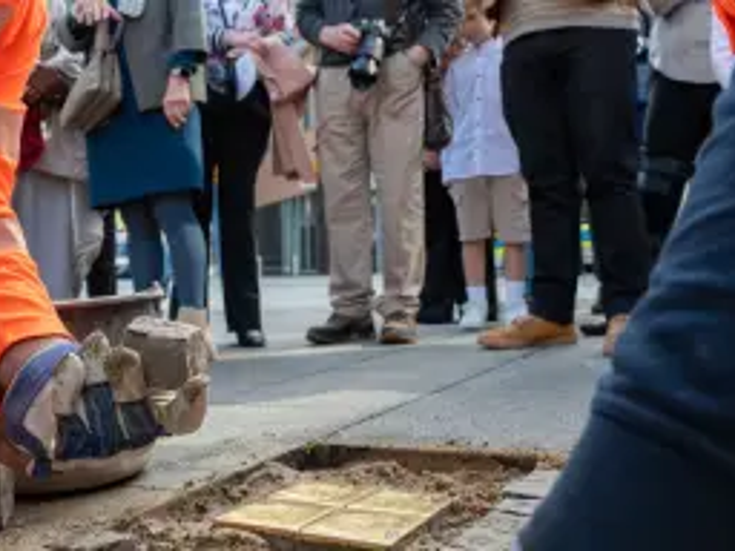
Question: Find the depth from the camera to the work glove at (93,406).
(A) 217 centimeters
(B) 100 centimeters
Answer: A

